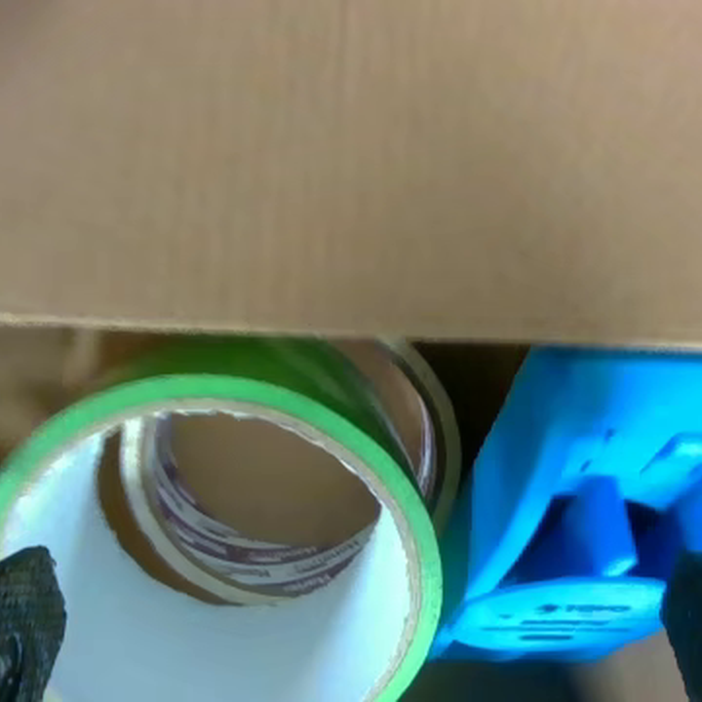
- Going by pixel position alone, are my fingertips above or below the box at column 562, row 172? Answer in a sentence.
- In the frame, the fingertips are below the box at column 562, row 172.
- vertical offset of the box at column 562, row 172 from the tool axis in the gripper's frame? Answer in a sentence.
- For the arm to point straight at the box at column 562, row 172, its up/down shift in the end effector's frame is 5.7 cm up.
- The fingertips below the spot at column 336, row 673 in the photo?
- No.
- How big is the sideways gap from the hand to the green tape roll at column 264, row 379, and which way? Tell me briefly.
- Should be 1.8 cm to the left.
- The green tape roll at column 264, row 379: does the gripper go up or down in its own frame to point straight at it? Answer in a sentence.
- To aim directly at the green tape roll at column 264, row 379, the end effector must shift, in its own frame, up.
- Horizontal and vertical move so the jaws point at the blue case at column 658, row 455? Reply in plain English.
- 5.1 cm to the right and 0.7 cm up to line up with the blue case at column 658, row 455.
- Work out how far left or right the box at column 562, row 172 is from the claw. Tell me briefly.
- Just about 2.8 cm to the right.
